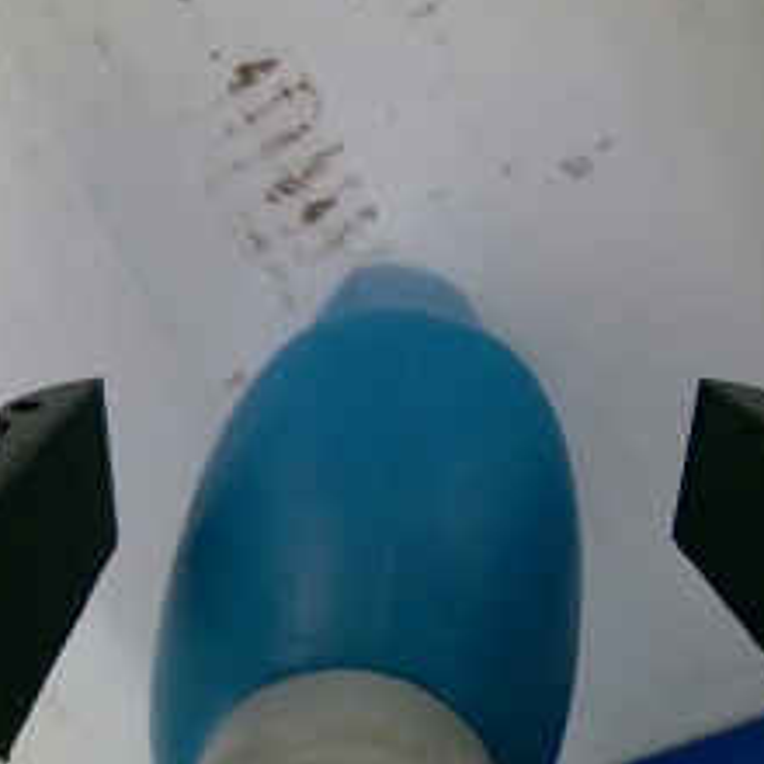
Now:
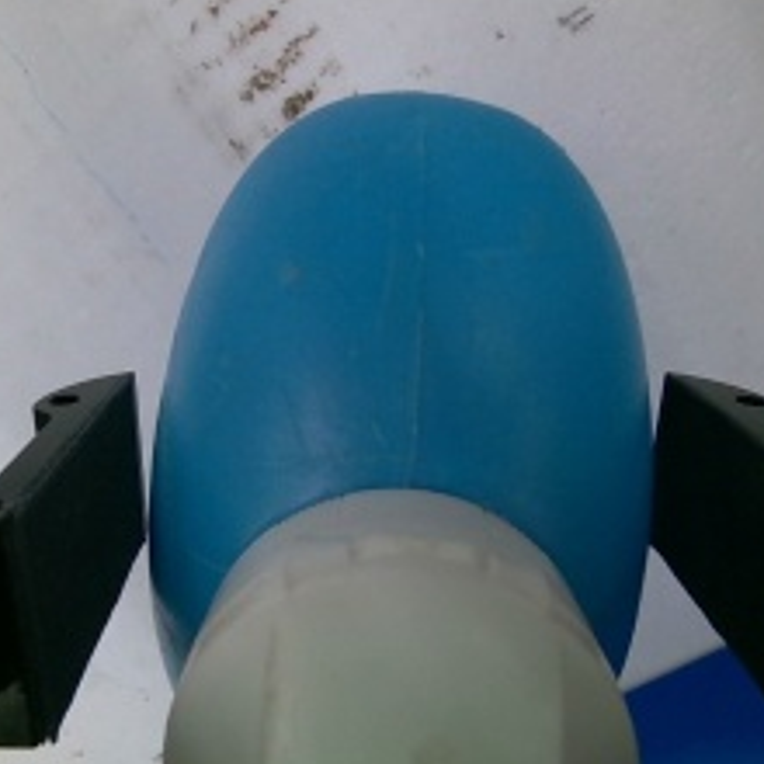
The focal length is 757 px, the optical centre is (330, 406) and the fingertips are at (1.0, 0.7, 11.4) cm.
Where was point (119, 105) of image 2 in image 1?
[153, 191]
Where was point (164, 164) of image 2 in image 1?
[189, 249]
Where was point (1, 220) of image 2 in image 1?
[31, 280]
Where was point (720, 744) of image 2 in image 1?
out of view
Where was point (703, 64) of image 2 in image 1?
[691, 218]
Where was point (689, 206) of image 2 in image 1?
[667, 342]
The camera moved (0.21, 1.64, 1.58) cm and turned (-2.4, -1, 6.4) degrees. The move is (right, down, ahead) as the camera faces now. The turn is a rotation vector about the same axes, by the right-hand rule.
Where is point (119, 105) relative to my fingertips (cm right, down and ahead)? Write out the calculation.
Match in image 1: (153, 191)
Lens distortion: small
With the camera's turn undone = (153, 191) rotated by (2.4, 1, -6.4) degrees = (140, 178)
Shift in y = 178 - 105 = 73 px
Pixels from centre = 178 - 406 = -228 px
Depth = (focal length * move down - pixels from centre * move ahead) / shift = (757 * 1.64 - (-228) * 1.58) / 73 = (1241.48 - (-360.24)) / 73 = 1601.72 / 73 = 21.9 cm
Right of the camera = (x - centre x) * depth / focal length = (119 - 330) * 21.9 / 757 = -6.1 cm
Down from the camera = (y - centre y) * depth / focal length = (105 - 406) * 21.9 / 757 = -8.7 cm
Offset = (right, down, depth) - fingertips = (-6.1, -8.7, 21.9) - (1.0, 0.7, 11.4) = (-7.1, -9.4, 10.5) cm
Would the fingertips close on that exact spot? no
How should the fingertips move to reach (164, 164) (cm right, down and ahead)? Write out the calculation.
Match in image 1: (189, 249)
Lens distortion: small
With the camera's turn undone = (189, 249) rotated by (2.4, 1, -6.4) degrees = (183, 232)
Shift in y = 232 - 164 = 68 px
Pixels from centre = 232 - 406 = -174 px
Depth = (focal length * move down - pixels from centre * move ahead) / shift = (757 * 1.64 - (-174) * 1.58) / 68 = (1241.48 - (-274.92)) / 68 = 1516.4 / 68 = 22.3 cm
Right of the camera = (x - centre x) * depth / focal length = (164 - 330) * 22.3 / 757 = -4.9 cm
Down from the camera = (y - centre y) * depth / focal length = (164 - 406) * 22.3 / 757 = -7.1 cm
Offset = (right, down, depth) - fingertips = (-4.9, -7.1, 22.3) - (1.0, 0.7, 11.4) = (-5.9, -7.8, 10.9) cm
Would the fingertips close on that exact spot? no
